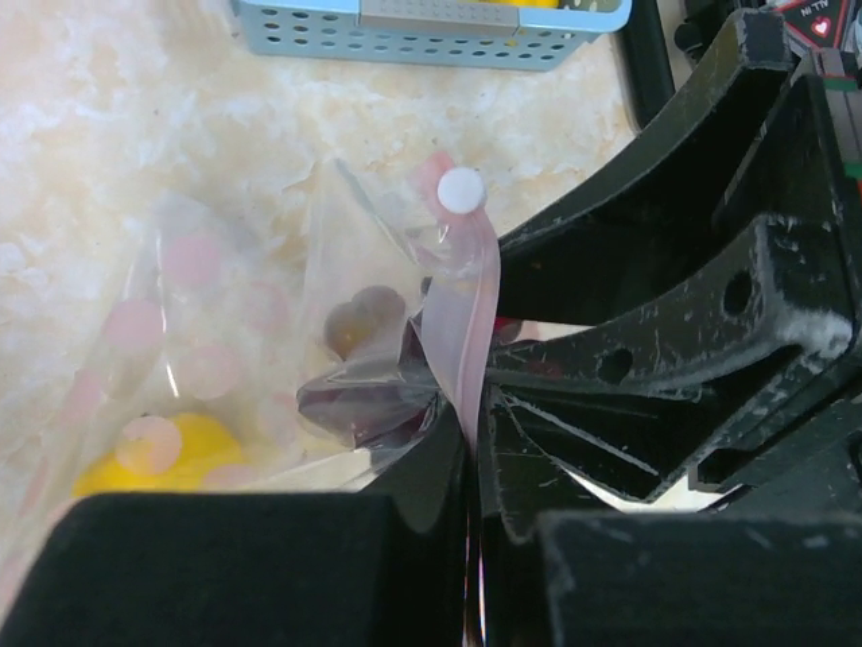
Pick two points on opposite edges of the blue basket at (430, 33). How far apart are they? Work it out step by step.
Actual size ≈ 19.5 cm
Edges: (245, 35), (598, 35)
Size in the image = 598 - 245 = 353 px
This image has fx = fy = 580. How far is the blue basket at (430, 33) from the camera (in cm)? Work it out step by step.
Distance from the camera = focal length * actual size / size in the image = 580 * 19.5 / 353 = 32.0 cm
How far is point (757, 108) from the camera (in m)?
0.120
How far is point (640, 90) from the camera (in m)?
0.393
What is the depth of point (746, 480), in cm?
14.5
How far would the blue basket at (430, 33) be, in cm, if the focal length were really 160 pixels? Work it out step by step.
Distance from the camera = focal length * actual size / size in the image = 160 * 19.5 / 353 = 8.8 cm
